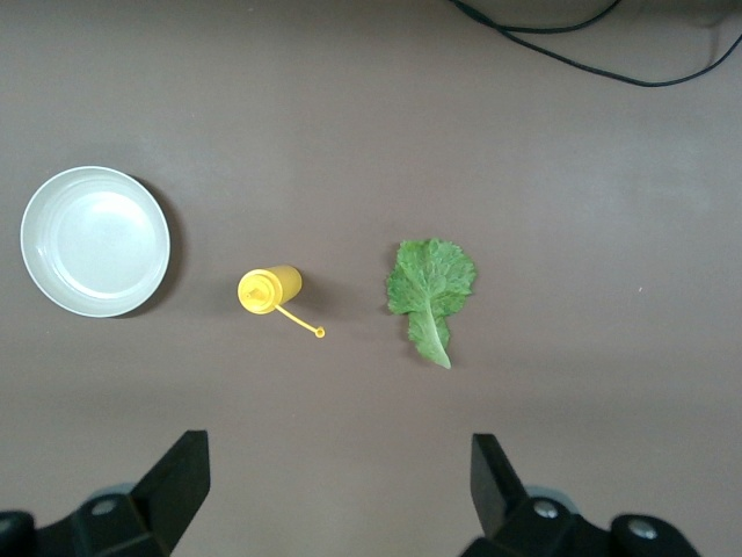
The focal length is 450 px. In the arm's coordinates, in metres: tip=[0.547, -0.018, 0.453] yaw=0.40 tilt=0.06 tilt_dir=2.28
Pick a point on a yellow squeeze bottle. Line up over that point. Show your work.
Yellow squeeze bottle: pixel (263, 289)
Where the gripper would land: (369, 304)
Offset right in the picture ≈ -0.105 m
Offset up in the picture ≈ 0.034 m
Picture right, in the arm's axes = (cos(yaw), sin(yaw)) = (cos(0.40), sin(0.40)) = (0.921, 0.389)
Picture up, in the arm's axes = (-sin(yaw), cos(yaw)) = (-0.389, 0.921)
Move = offset right * picture right + offset up * picture up = -0.105 * (0.921, 0.389) + 0.034 * (-0.389, 0.921) = (-0.110, -0.010) m
Goal = tip + move = (0.547, -0.018) + (-0.110, -0.010) = (0.437, -0.028) m
Length of the move = sqrt((-0.110)^2 + (-0.010)^2) = 0.110 m
Lined up before moving (within 0.02 m)? 0.110 >= 0.02, so no
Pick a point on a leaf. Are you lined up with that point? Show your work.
Leaf: pixel (429, 283)
Where the gripper would land: (369, 304)
Offset right in the picture ≈ 0.081 m
Offset up in the picture ≈ 0.029 m
Picture right, in the arm's axes = (cos(yaw), sin(yaw)) = (cos(0.40), sin(0.40)) = (0.921, 0.389)
Picture up, in the arm's axes = (-sin(yaw), cos(yaw)) = (-0.389, 0.921)
Move = offset right * picture right + offset up * picture up = 0.081 * (0.921, 0.389) + 0.029 * (-0.389, 0.921) = (0.063, 0.058) m
Goal = tip + move = (0.547, -0.018) + (0.063, 0.058) = (0.610, 0.040) m
Length of the move = sqrt(0.063^2 + 0.058^2) = 0.086 m
Lined up (within 0.02 m)? 0.086 >= 0.02, so no
